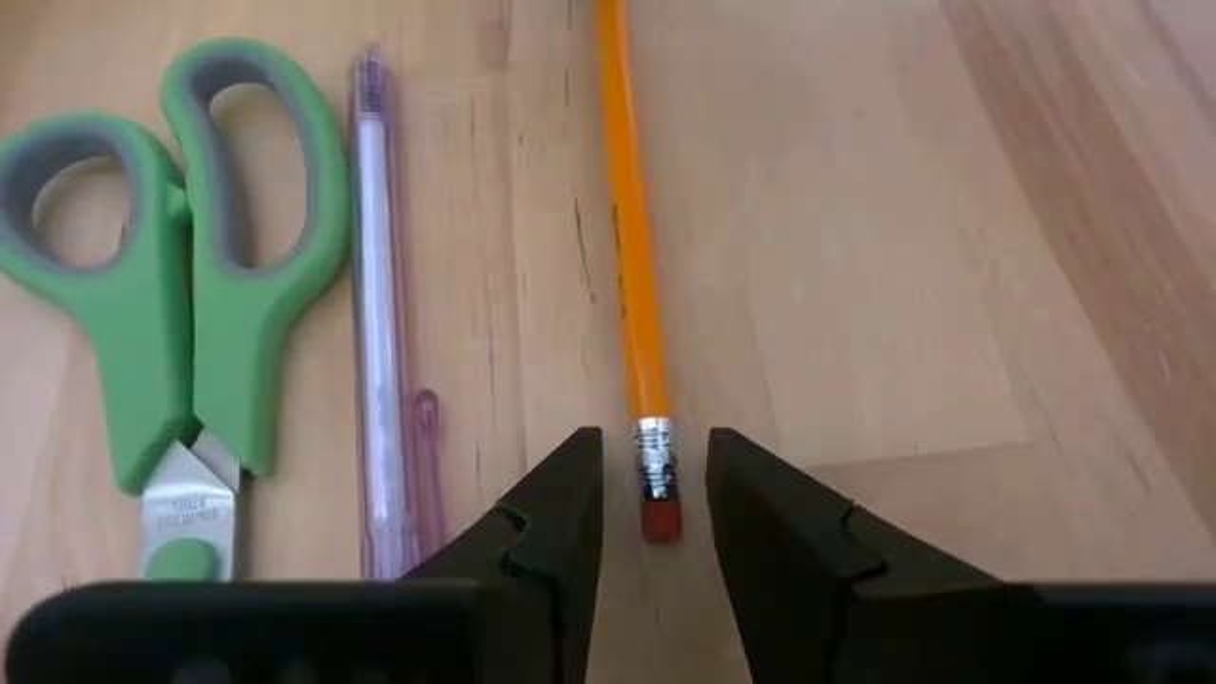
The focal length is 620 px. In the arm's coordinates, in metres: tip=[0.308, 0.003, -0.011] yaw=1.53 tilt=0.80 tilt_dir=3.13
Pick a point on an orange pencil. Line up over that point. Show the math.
Orange pencil: at (627, 228)
Spot straight below the gripper: (663, 449)
Error right in the image ≈ -0.006 m
Error up in the image ≈ 0.044 m
Image right, in the arm's axes = (cos(yaw), sin(yaw)) = (cos(1.53), sin(1.53)) = (0.041, 0.999)
Image up, in the arm's axes = (-sin(yaw), cos(yaw)) = (-0.999, 0.041)
Move = error right × image right + error up × image up = -0.006 × (0.041, 0.999) + 0.044 × (-0.999, 0.041) = (-0.044, -0.004) m
New position = tip + move = (0.308, 0.003) + (-0.044, -0.004) = (0.264, -0.001) m
Length of the move = √((-0.044)² + (-0.004)²) = 0.044 m
Lined up already (within 0.02 m)? 0.044 ≥ 0.02, so no
